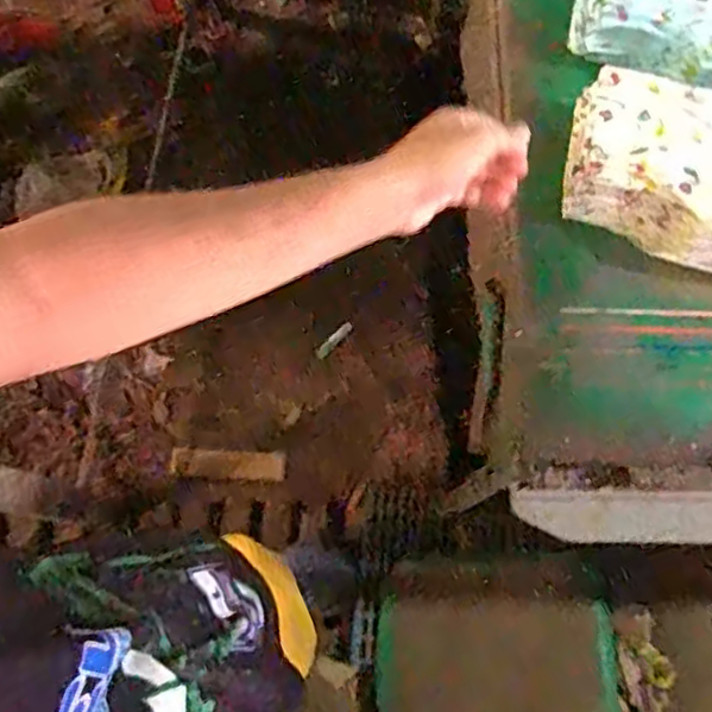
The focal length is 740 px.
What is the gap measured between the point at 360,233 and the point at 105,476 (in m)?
1.099

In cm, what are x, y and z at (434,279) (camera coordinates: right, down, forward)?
(16.8, -16.4, 155.7)

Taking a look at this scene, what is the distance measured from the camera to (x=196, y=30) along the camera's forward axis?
1719 mm

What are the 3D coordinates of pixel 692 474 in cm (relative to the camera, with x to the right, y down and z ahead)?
(27.3, 9.6, 59.1)

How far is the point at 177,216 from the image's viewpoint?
0.463m

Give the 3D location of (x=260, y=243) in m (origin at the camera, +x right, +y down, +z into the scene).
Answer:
(-0.061, -0.075, 0.484)

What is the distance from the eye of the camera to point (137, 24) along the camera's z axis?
1732 mm

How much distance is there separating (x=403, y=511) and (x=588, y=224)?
35.56 inches

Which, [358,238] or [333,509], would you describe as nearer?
[358,238]

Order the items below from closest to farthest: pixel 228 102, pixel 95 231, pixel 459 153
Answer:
pixel 95 231 → pixel 459 153 → pixel 228 102

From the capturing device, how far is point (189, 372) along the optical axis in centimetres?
156.0

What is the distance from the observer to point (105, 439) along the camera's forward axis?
148.6cm

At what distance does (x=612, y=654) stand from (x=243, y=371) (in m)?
0.882

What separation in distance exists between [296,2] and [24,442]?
3.890 ft

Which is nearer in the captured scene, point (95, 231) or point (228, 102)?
point (95, 231)

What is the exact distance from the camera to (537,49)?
0.709 metres

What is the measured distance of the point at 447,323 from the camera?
152.5 cm

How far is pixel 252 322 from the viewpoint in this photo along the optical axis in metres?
1.591

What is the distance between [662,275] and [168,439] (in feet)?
3.631

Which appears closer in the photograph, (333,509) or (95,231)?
(95,231)

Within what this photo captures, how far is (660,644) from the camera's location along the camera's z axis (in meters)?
1.330

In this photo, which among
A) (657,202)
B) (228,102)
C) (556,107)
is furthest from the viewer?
(228,102)

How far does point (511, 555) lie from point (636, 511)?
2.806 feet
